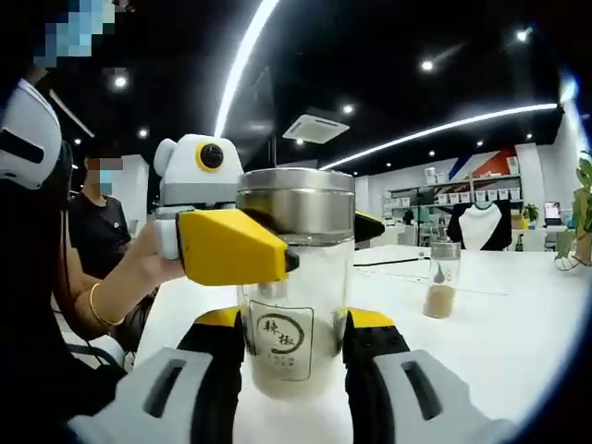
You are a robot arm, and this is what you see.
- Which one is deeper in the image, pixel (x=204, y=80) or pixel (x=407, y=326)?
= pixel (x=204, y=80)
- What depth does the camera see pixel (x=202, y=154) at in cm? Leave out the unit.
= 14.1
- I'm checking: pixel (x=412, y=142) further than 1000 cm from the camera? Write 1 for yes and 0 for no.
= 0
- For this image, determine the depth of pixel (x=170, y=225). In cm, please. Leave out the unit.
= 8.0
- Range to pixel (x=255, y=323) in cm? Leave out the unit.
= 8.0
